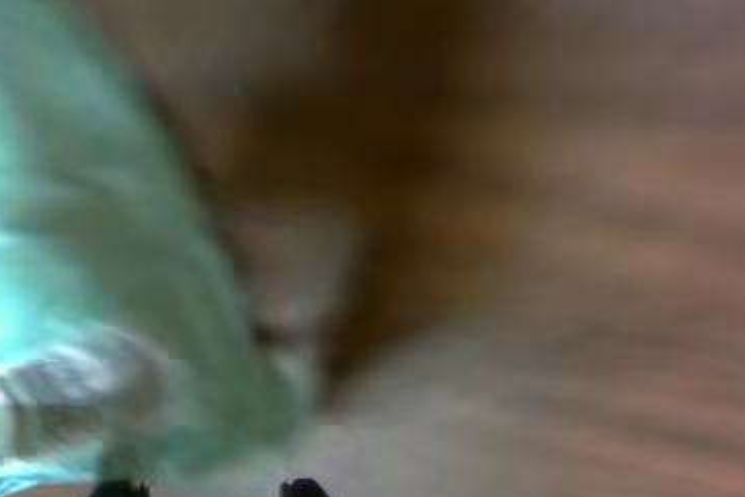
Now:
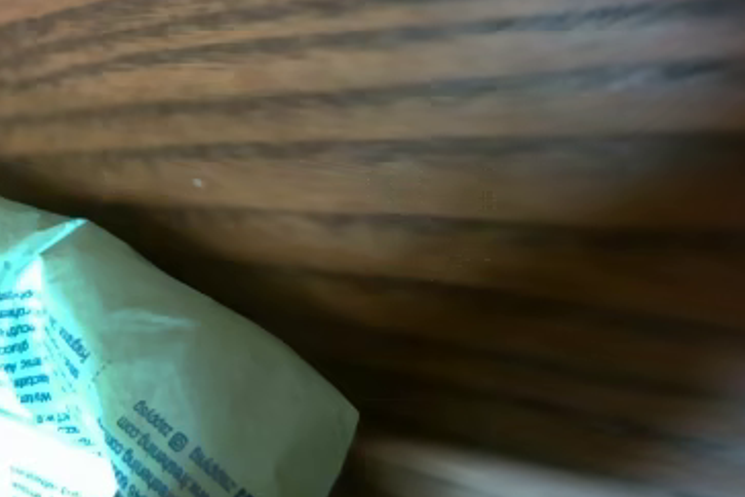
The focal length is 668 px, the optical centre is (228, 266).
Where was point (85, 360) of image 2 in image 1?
moved
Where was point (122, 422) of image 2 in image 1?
moved
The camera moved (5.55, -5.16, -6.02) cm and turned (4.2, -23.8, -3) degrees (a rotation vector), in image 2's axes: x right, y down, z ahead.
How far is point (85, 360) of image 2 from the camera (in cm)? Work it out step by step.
In image 1: it moved, so can't triangulate
Depth ≈ 8.3 cm
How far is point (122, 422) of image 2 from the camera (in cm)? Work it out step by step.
In image 1: it moved, so can't triangulate
Depth ≈ 7.7 cm
